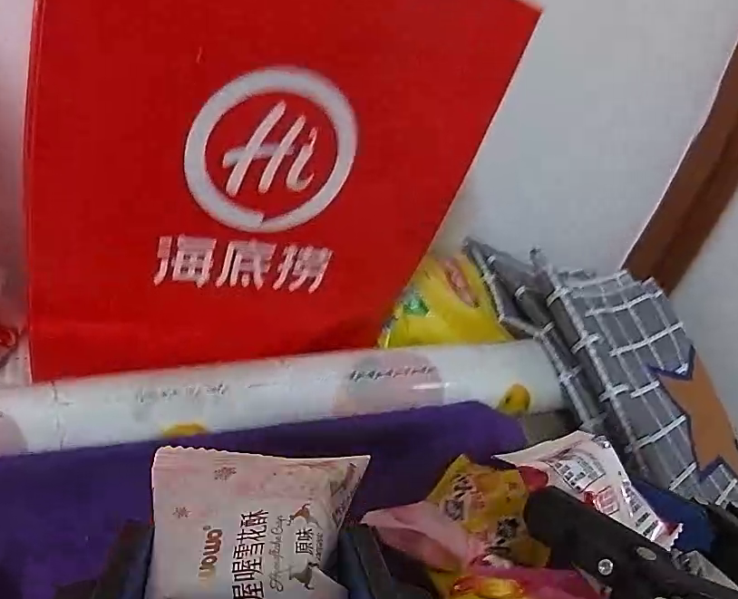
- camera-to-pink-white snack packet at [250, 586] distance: 10.3 centimeters
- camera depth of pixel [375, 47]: 24.4 centimeters
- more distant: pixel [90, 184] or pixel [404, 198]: pixel [404, 198]
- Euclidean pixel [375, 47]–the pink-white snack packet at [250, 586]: 22.8 centimeters
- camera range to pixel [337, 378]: 31.3 centimeters
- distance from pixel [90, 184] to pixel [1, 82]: 11.6 centimeters
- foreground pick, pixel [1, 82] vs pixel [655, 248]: pixel [1, 82]
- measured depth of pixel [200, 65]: 21.6 centimeters
